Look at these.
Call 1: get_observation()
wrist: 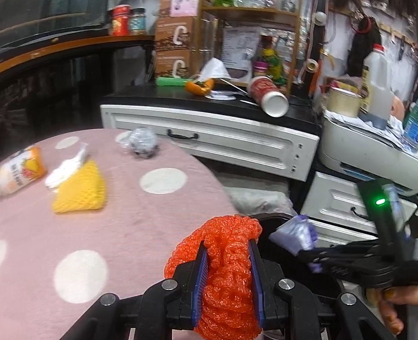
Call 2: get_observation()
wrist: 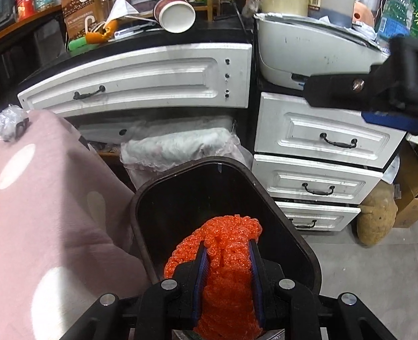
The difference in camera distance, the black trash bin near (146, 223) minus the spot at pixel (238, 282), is twenty-five centimetres.
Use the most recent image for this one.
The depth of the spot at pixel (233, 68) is thirty-seven centimetres.
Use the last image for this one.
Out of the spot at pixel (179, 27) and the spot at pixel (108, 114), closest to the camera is the spot at pixel (179, 27).
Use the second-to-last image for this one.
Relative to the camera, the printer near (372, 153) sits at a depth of forty-one centimetres.
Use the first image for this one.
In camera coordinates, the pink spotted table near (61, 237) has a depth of twenty centimetres.
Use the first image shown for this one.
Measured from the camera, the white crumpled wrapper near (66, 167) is thirty-one centimetres away.
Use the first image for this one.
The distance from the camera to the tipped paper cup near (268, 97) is forty-six centimetres.
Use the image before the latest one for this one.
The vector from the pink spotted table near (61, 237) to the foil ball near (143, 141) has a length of twenty-one centimetres.
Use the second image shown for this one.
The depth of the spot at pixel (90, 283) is ten centimetres.
